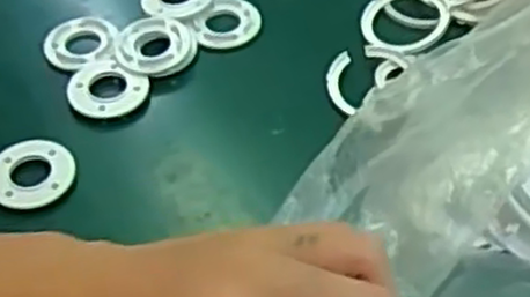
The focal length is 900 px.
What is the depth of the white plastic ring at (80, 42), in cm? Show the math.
Opposite edges: (45, 58), (116, 27)
Real size ≈ 4.6 cm
Size in pixels = sqrt((116 - 45)^2 + (58 - 27)^2) = 77 px
Depth = focal length * real size / size in pixels = 900 * 4.6 / 77 = 53.8 cm
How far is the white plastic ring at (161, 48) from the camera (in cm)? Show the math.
Opposite edges: (114, 48), (198, 48)
Real size ≈ 4.8 cm
Size in pixels = 198 - 114 = 84 px
Depth = focal length * real size / size in pixels = 900 * 4.8 / 84 = 51.4 cm
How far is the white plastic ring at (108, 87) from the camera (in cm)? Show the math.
Opposite edges: (66, 90), (150, 90)
Real size ≈ 4.7 cm
Size in pixels = 150 - 66 = 84 px
Depth = focal length * real size / size in pixels = 900 * 4.7 / 84 = 50.4 cm
